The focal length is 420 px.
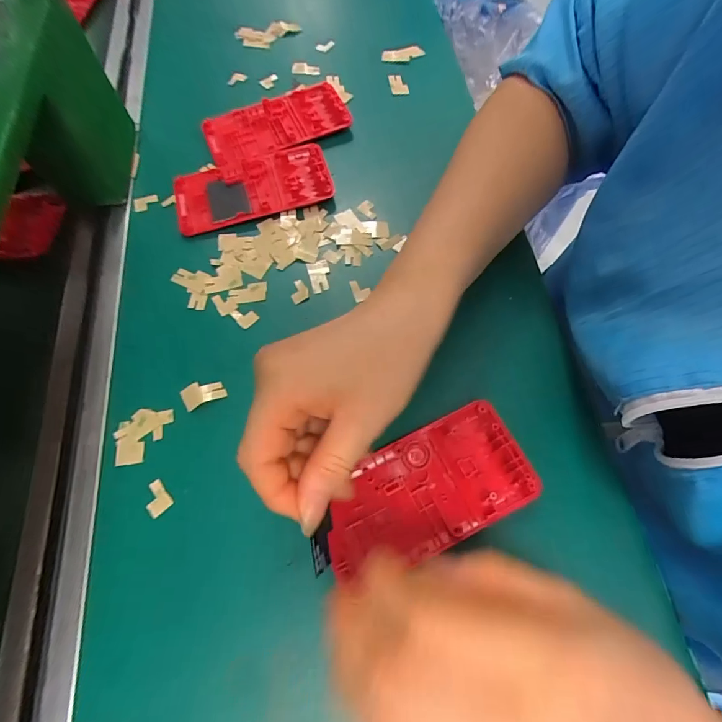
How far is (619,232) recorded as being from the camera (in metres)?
0.23

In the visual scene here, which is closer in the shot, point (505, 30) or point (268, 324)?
point (268, 324)

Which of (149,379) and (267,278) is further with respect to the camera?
(267,278)

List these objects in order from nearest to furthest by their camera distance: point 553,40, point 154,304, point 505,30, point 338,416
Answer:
point 338,416 → point 553,40 → point 154,304 → point 505,30

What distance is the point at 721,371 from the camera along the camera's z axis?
157mm

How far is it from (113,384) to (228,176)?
185 mm

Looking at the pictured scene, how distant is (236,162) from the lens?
34.2 cm

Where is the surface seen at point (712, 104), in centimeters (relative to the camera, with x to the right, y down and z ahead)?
(14.8, -10.8, 17.5)

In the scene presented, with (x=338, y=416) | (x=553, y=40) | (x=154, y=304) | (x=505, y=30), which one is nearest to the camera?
(x=338, y=416)

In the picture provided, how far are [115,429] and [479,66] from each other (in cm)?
78.4

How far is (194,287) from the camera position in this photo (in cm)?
30.2

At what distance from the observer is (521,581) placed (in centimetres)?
15.2

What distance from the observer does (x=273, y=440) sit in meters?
0.17

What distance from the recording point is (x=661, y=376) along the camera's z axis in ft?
0.57

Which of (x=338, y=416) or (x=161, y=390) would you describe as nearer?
(x=338, y=416)

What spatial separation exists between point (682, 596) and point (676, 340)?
137 millimetres

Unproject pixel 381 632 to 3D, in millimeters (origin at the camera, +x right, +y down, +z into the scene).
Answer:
(6, 85, 130)

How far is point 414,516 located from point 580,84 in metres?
0.26

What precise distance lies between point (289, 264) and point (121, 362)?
0.434 feet

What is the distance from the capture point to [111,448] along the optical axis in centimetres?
25.2

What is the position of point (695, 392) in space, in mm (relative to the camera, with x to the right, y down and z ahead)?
(127, 12, 158)

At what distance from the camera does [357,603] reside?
0.464 ft

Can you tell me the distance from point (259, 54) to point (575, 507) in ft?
1.67
